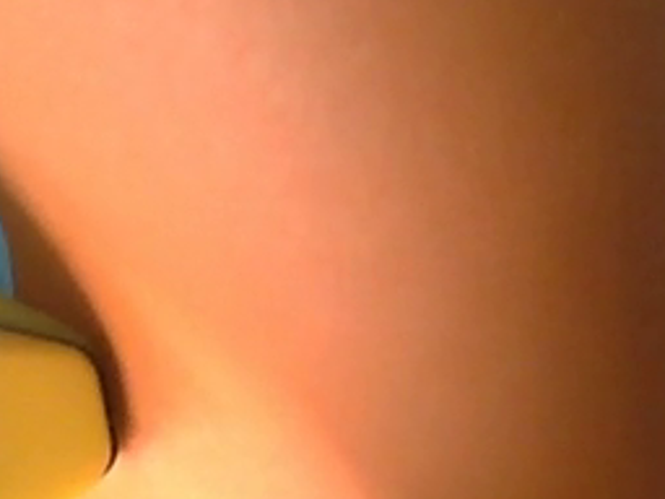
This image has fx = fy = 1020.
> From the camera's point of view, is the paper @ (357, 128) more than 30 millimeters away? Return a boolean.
True
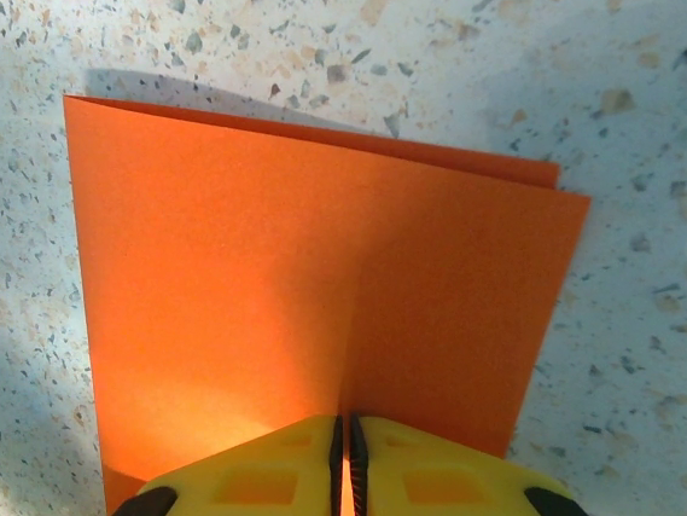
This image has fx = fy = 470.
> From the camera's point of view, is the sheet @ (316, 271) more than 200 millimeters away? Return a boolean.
False
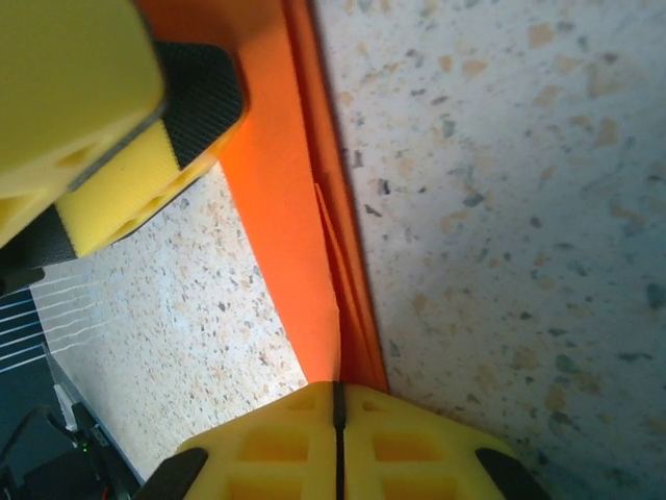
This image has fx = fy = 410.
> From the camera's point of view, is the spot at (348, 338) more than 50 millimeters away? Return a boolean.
True
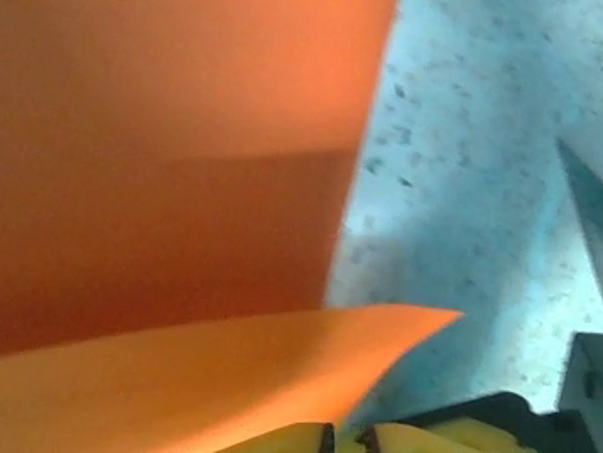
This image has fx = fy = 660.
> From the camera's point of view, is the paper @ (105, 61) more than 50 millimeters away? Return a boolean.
True
